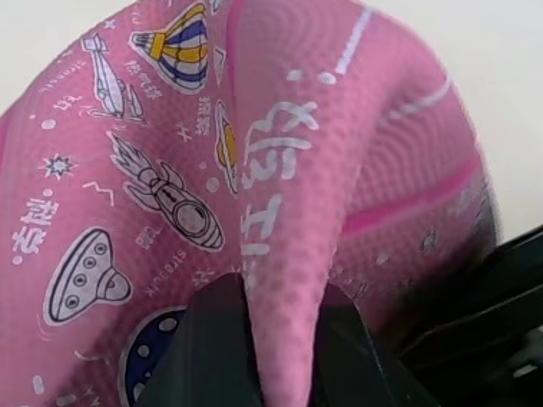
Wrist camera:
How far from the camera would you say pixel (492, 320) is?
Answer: 128 millimeters
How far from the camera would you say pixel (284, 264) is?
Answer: 66 millimeters
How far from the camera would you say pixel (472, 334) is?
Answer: 129 millimeters
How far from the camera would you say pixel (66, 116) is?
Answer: 115 millimeters
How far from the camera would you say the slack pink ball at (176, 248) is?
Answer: 108 millimeters
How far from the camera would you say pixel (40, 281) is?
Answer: 96 millimeters
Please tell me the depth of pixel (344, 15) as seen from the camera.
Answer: 86 millimeters
